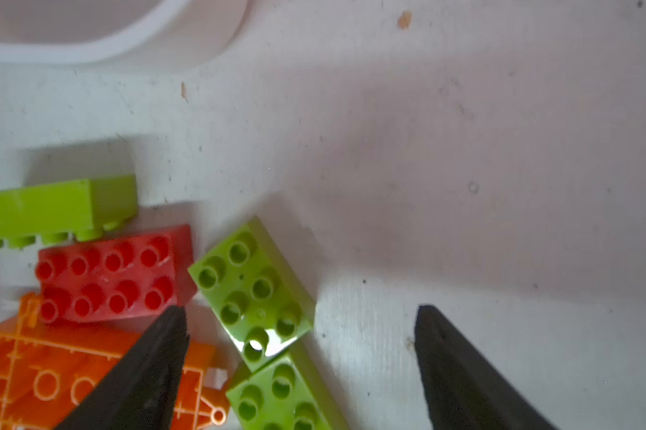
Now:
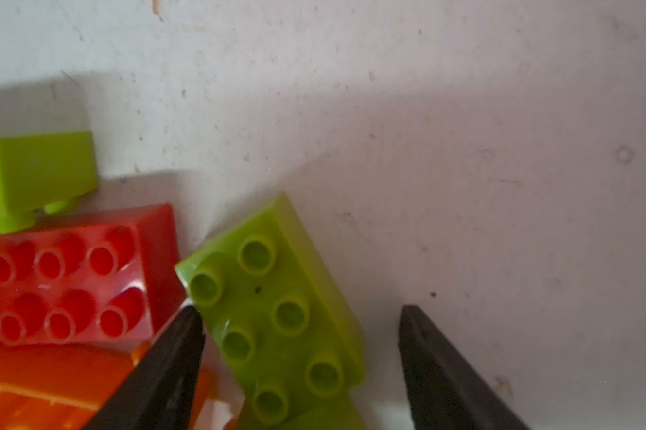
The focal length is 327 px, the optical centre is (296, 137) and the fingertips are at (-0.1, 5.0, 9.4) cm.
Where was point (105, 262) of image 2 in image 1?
[151, 258]
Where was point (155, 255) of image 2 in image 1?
[180, 255]
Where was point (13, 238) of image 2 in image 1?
[87, 245]
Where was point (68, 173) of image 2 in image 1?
[122, 202]
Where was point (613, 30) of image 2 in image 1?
[461, 113]
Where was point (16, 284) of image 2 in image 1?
[88, 276]
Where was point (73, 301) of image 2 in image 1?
[126, 286]
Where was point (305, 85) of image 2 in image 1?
[280, 144]
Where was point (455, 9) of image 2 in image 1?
[370, 98]
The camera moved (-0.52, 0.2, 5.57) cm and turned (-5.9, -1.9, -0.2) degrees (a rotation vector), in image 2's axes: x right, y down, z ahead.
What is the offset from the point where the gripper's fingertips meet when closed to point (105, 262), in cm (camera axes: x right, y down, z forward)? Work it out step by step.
Match in image 1: (151, 258)
Lens distortion: small
With the camera's turn undone = (151, 258) rotated by (5.9, 1.9, 0.2) degrees = (168, 219)
Parallax in x = 168 - 105 = 63 px
Pixels from centre = 168 - 296 = -128 px
Depth = (focal length * move right - pixels from centre * move ahead) / parallax = (327 * (-0.52) - (-128) * 5.57) / 63 = (-170.04 - (-712.96)) / 63 = 542.92 / 63 = 8.6 cm
Right of the camera: about -5.0 cm
Down from the camera: about 3.1 cm
From the fingertips = (right, down, depth) - fingertips = (-5.0, 3.1, 8.6) - (-0.1, 5.0, 9.4) = (-4.9, -1.9, -0.8) cm
Is that point where the fingertips would close? no
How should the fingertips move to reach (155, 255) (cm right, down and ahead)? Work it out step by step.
Match in image 1: (180, 255)
Lens distortion: small
With the camera's turn undone = (180, 255) rotated by (5.9, 1.9, 0.2) degrees = (195, 217)
Parallax in x = 195 - 155 = 40 px
Pixels from centre = 195 - 296 = -101 px
Depth = (focal length * move right - pixels from centre * move ahead) / parallax = (327 * (-0.52) - (-101) * 5.57) / 40 = (-170.04 - (-562.57)) / 40 = 392.53 / 40 = 9.8 cm
Right of the camera: about -4.2 cm
Down from the camera: about 3.3 cm
From the fingertips = (right, down, depth) - fingertips = (-4.2, 3.3, 9.8) - (-0.1, 5.0, 9.4) = (-4.1, -1.7, 0.4) cm
Is that point where the fingertips would close? maybe
